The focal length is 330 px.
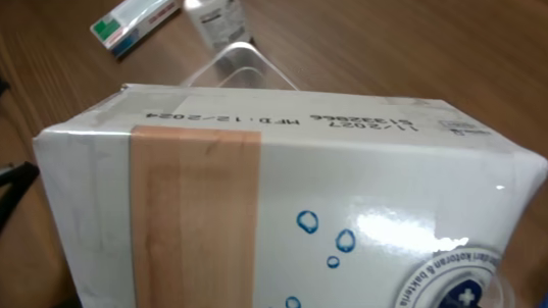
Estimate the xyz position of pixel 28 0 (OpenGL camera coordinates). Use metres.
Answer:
(-0.399, 0.249, -0.528)

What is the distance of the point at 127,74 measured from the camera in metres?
0.455

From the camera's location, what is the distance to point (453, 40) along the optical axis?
0.407m

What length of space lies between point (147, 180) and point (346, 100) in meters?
0.051

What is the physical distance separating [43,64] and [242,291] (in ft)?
1.846

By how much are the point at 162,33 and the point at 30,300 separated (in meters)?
0.371

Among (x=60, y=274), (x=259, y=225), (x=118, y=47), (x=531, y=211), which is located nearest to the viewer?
(x=259, y=225)

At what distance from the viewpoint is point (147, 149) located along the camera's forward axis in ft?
0.161

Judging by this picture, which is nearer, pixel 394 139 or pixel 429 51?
pixel 394 139

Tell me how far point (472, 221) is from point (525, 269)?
0.351 metres

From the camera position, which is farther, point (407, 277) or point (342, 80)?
point (342, 80)

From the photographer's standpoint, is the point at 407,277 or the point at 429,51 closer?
the point at 407,277

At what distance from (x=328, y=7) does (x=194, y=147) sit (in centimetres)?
45.5

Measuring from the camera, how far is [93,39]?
484 millimetres

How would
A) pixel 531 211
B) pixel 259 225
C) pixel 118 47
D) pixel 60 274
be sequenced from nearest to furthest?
pixel 259 225
pixel 531 211
pixel 60 274
pixel 118 47

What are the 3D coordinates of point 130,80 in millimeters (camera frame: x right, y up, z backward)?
(-198, 102, -451)

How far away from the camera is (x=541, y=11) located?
40.2 centimetres

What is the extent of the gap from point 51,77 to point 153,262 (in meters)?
0.530

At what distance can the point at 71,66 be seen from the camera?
0.472m

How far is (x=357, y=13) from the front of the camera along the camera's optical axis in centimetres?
43.9

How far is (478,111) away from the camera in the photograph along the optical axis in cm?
37.2

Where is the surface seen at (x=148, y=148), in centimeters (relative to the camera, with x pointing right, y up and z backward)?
(-1.9, 0.1, -4.9)

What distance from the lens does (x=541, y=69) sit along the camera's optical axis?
0.379 m
